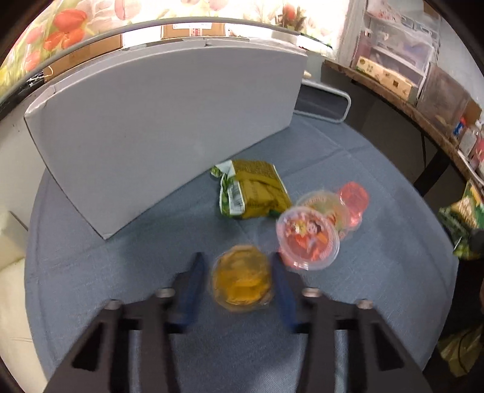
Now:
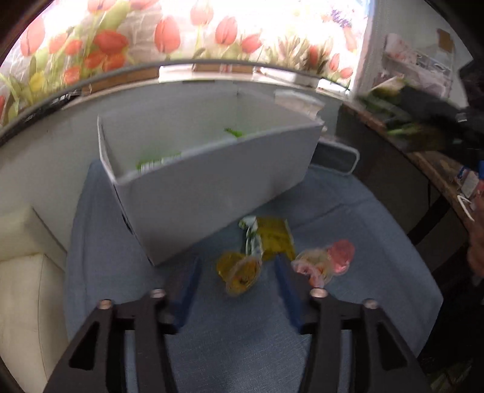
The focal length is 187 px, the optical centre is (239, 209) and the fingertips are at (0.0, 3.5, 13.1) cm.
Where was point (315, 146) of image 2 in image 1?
[298, 87]
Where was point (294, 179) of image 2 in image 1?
[278, 124]
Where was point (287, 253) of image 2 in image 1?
[280, 203]
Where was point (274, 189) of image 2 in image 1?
[254, 135]
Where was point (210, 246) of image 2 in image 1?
[176, 203]
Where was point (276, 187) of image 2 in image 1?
[256, 133]
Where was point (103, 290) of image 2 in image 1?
[54, 276]
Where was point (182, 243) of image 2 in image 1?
[142, 205]
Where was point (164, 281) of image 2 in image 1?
[118, 258]
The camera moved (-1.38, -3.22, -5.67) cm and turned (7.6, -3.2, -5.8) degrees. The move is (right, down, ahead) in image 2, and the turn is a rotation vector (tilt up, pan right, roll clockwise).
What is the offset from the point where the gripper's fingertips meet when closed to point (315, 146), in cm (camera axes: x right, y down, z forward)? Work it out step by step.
In image 1: (298, 87)
Lens distortion: too large to triangulate
Depth ≈ 26.8 cm
Right of the camera ≈ 12.2 cm
Down from the camera ≈ -10.2 cm
Offset = (right, down, depth) − fingertips = (12.2, -10.2, 26.8) − (0.0, 3.5, 13.1) = (12.2, -13.7, 13.7) cm
Would the fingertips close on that exact spot? no
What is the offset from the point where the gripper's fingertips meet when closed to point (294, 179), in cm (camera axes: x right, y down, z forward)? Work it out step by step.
In image 1: (278, 124)
Lens distortion: too large to triangulate
Depth ≈ 29.4 cm
Right of the camera ≈ 9.1 cm
Down from the camera ≈ -5.0 cm
Offset = (right, down, depth) − fingertips = (9.1, -5.0, 29.4) − (0.0, 3.5, 13.1) = (9.1, -8.5, 16.3) cm
Would the fingertips close on that exact spot? no
